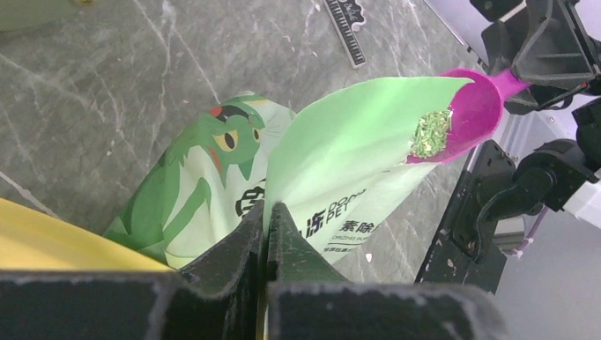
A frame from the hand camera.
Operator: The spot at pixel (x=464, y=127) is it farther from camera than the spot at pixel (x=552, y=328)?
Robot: no
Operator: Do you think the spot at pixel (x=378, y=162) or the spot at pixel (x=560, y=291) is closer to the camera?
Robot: the spot at pixel (x=378, y=162)
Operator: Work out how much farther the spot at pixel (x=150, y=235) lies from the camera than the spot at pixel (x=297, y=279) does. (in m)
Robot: ~0.200 metres
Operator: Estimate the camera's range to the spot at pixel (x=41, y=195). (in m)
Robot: ~0.311 metres
